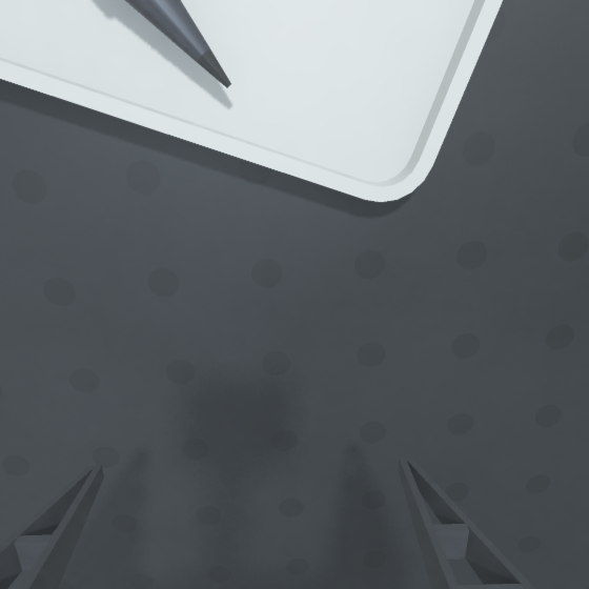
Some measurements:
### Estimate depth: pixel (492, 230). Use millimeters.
174 mm

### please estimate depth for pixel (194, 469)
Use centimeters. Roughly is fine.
21 cm

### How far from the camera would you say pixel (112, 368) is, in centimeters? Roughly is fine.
19 cm

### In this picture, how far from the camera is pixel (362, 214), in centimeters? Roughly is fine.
17 cm

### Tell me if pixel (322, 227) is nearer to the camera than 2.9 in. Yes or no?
no

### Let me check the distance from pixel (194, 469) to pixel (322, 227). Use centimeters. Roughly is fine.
12 cm

